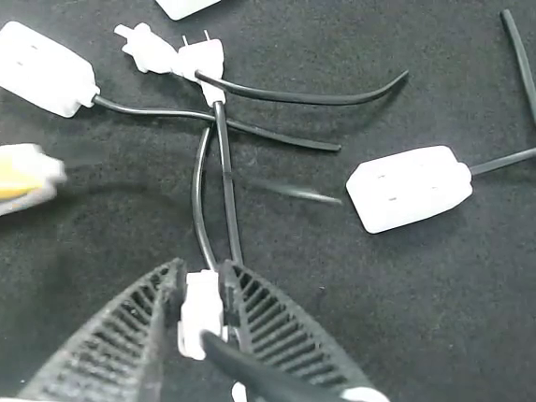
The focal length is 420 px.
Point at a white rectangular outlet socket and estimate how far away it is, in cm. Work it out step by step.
Position in the image: (411, 187)
Edges: (353, 202), (468, 169)
Size in the image = √((468 - 353)² + (202 - 169)²) = 120 px
Physical size ≈ 5.4 cm
Distance = focal length × physical size / size in the image = 420 × 5.4 / 120 = 18.9 cm
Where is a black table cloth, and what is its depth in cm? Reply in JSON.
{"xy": [425, 317], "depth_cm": 18.7}
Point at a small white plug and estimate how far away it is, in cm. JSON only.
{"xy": [200, 313], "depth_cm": 11.8}
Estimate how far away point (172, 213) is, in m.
0.205
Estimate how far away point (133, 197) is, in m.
0.208
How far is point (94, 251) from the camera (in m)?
0.199
